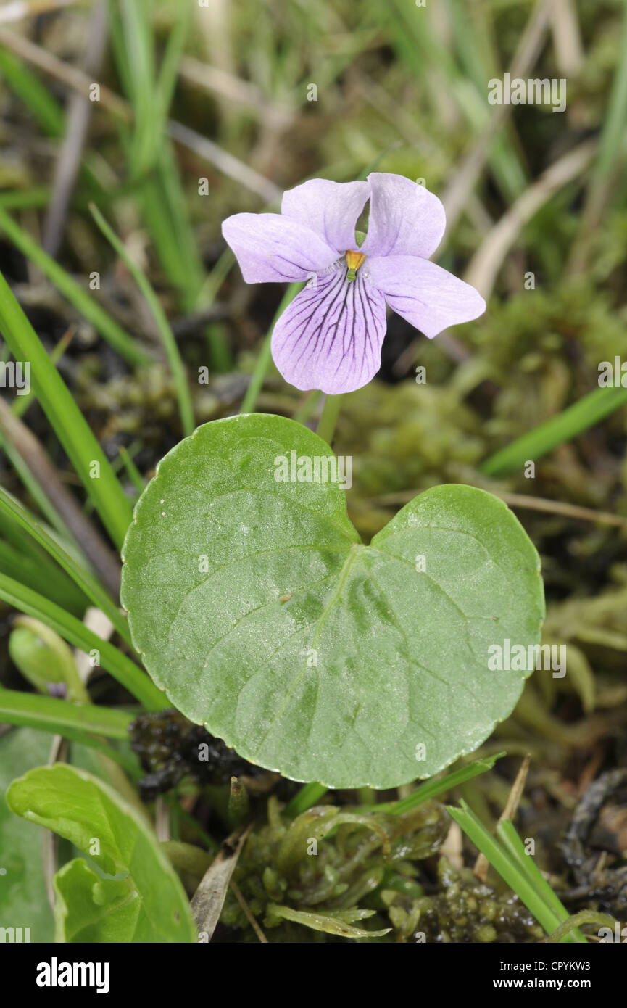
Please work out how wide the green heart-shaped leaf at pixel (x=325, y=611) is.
1.3 inches
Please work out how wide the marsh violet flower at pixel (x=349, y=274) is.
0.6 inches
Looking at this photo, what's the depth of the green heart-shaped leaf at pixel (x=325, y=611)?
3.4 inches
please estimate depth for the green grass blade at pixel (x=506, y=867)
3.3 inches
